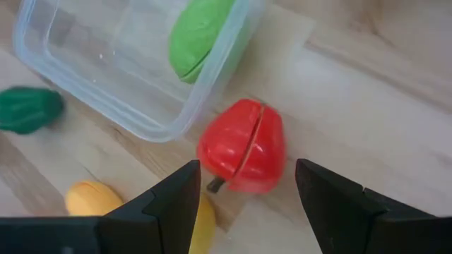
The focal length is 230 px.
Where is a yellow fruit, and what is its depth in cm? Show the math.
Pixel: (92, 200)
Endpoints: (65, 198), (119, 198)
Size in the image = 119 - 65 = 54 px
Actual size ≈ 4.8 cm
Distance from the camera = focal length · actual size / size in the image = 230 · 4.8 / 54 = 20.4 cm
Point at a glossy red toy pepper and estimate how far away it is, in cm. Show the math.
Pixel: (241, 151)
Endpoints: (241, 99), (241, 190)
Size in the image = 190 - 99 = 91 px
Actual size ≈ 5.8 cm
Distance from the camera = focal length · actual size / size in the image = 230 · 5.8 / 91 = 14.7 cm
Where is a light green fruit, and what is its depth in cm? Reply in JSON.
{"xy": [201, 20], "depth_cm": 14.8}
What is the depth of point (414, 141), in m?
0.15
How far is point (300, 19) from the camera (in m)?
0.17
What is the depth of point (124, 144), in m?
0.22
